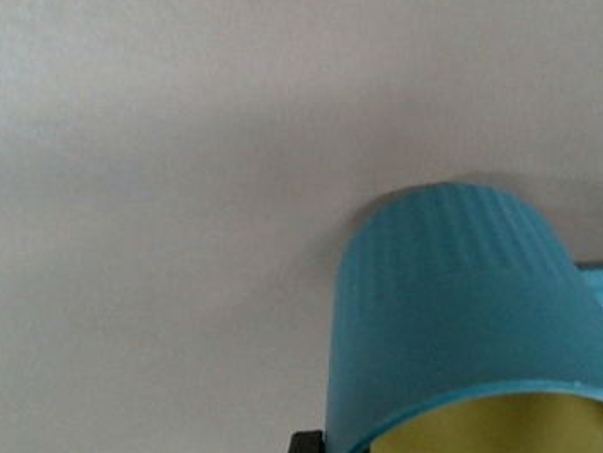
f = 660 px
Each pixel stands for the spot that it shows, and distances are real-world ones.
From the spot at [588, 114] to the spot at [138, 225] it is 15.7 cm.
From the spot at [498, 447] to the spot at [545, 159] it is 9.1 cm.
From the spot at [193, 160] to the spot at [176, 271] it is 4.4 cm.
